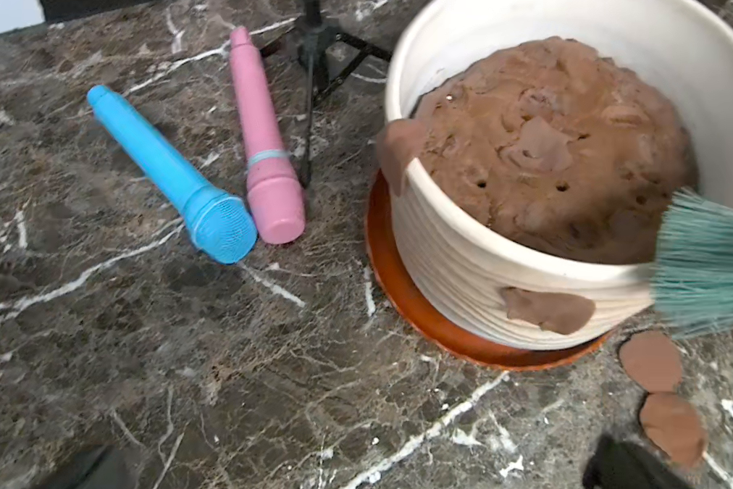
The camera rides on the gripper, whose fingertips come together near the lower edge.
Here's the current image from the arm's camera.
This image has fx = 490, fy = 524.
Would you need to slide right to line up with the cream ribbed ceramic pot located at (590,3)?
Yes.

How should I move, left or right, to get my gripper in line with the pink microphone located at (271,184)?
left

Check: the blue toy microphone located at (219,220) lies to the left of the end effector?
Yes.

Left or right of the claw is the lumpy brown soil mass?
right

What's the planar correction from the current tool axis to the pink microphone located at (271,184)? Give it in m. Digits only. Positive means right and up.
(-0.070, -0.088)

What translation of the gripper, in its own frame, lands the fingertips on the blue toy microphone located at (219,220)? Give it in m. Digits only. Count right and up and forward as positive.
(-0.110, -0.108, 0.271)

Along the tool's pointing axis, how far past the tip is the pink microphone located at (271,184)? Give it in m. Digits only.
0.291

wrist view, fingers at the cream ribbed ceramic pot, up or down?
up

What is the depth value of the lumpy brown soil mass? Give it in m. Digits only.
0.312

